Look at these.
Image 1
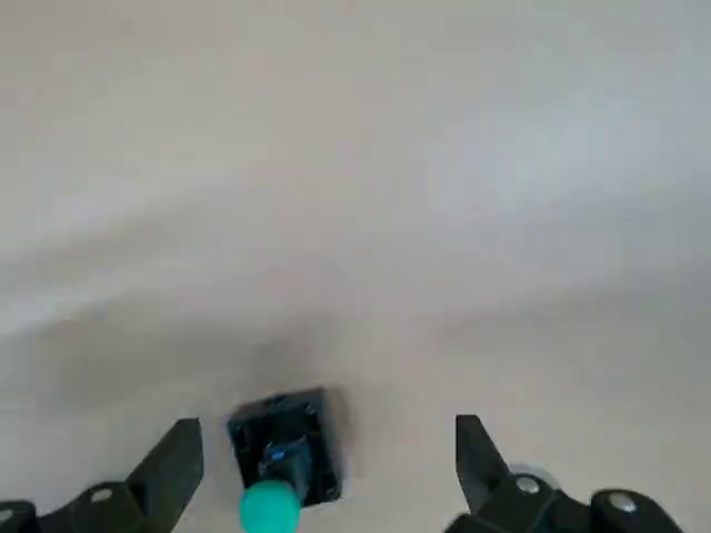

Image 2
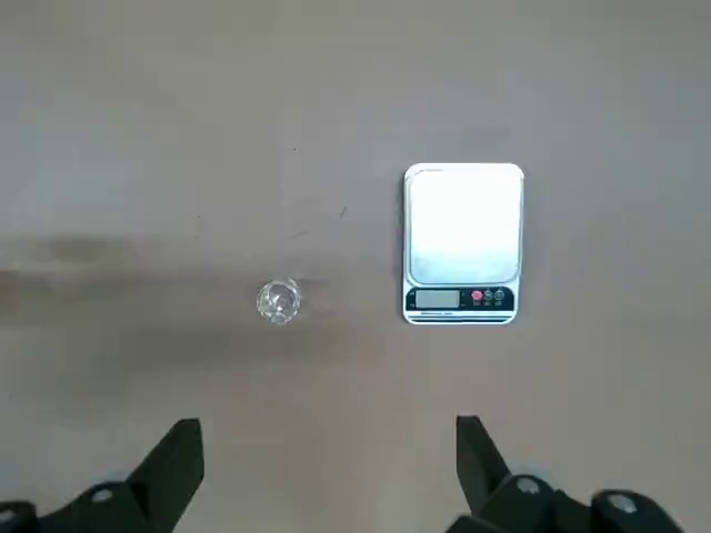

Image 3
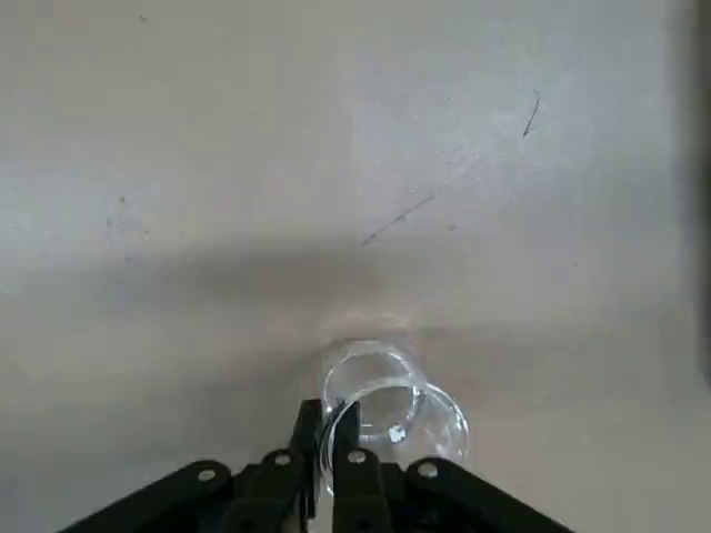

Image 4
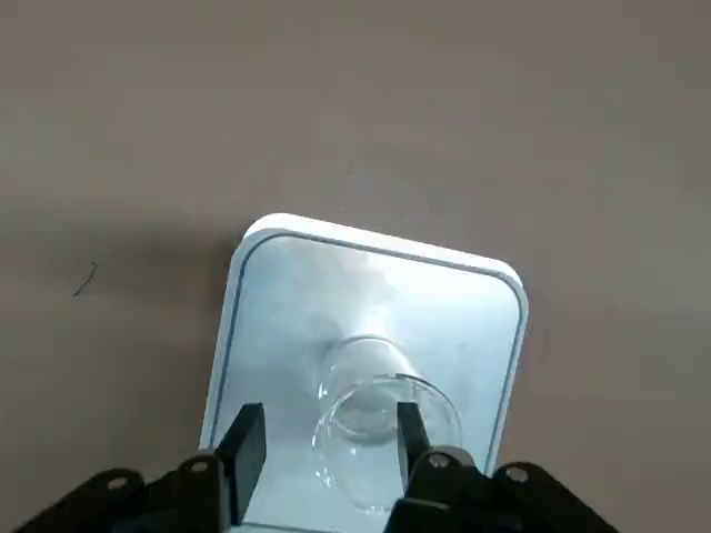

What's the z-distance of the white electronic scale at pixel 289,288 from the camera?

0.198 metres

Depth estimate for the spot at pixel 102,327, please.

0.218 metres

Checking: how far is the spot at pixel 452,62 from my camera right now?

0.226 metres

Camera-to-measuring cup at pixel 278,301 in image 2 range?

0.569 metres

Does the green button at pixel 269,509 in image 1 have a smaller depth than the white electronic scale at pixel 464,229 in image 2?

yes

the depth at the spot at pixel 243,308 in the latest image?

0.196 metres

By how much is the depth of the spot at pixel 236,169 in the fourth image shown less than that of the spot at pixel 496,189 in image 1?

0.113 metres

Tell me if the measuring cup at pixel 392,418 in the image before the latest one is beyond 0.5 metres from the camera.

no

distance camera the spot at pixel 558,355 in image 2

0.575 metres

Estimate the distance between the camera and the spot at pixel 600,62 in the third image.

0.188 metres

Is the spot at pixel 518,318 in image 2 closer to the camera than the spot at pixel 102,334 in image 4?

no

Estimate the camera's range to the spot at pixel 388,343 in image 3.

0.209 metres

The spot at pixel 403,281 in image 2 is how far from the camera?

0.545 metres

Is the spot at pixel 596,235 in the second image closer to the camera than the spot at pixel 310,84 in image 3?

no

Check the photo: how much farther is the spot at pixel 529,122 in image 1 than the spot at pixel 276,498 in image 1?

0.049 metres

